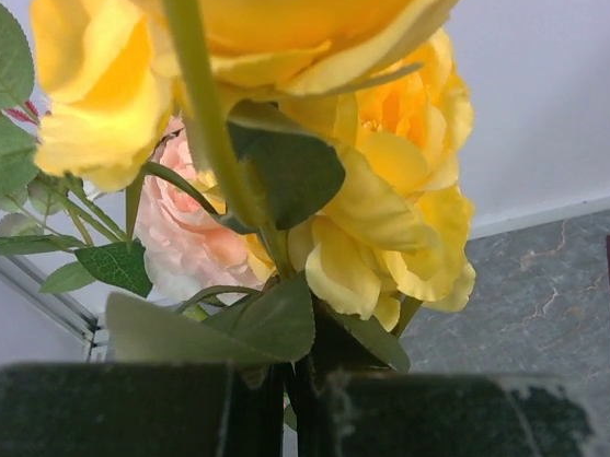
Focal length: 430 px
**Question:** What's the range from the camera to pixel (x=479, y=160)?
(A) 1090mm (B) 139mm (C) 548mm (D) 276mm
**Answer:** C

**Question:** is the camera less than 400mm away from pixel (x=33, y=185)
(A) No (B) Yes
**Answer:** B

**Question:** Check whether the distance from the camera to pixel (x=99, y=299) exceeds 300mm.
(A) Yes (B) No
**Answer:** A

**Question:** How far is pixel (x=577, y=339) from me, looking through this camera?
(A) 497mm (B) 1079mm (C) 229mm
**Answer:** A

**Question:** Let me know the depth of pixel (x=269, y=137).
(A) 41mm (B) 9mm (C) 19mm (D) 88mm
**Answer:** D

**Question:** I need to know: is pixel (x=556, y=290) nearer the camera than pixel (x=300, y=161) is?
(A) Yes (B) No
**Answer:** B

